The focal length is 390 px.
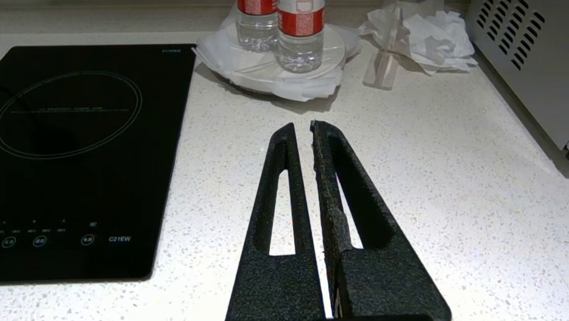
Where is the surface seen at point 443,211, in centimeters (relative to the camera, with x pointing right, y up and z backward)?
(17.5, -5.6, -43.8)

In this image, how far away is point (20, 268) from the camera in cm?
37.1

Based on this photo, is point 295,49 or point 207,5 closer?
point 295,49

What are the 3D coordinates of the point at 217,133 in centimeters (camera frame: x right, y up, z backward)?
(-8.8, 3.6, -51.3)

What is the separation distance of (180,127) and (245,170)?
0.116 metres

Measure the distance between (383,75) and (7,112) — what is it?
0.542m

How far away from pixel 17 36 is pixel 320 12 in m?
0.547

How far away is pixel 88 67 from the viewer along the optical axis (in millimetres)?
608

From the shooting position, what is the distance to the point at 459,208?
441 mm

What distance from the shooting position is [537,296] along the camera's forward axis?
0.373 metres

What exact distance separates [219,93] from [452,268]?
380 millimetres

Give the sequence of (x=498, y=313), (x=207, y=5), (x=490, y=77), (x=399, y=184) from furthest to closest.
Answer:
(x=207, y=5)
(x=490, y=77)
(x=399, y=184)
(x=498, y=313)

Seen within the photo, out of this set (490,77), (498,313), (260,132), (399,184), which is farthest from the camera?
(490,77)

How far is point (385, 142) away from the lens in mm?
511

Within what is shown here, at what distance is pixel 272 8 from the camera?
22.17 inches

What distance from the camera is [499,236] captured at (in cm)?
41.7

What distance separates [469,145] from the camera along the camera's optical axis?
51.4 centimetres

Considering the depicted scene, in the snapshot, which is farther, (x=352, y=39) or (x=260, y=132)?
(x=352, y=39)

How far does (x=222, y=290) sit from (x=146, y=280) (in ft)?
0.239

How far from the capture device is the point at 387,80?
1.962ft

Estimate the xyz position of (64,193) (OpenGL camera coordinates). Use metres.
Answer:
(-0.246, -0.037, -0.435)

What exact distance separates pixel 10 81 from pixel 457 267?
655 millimetres
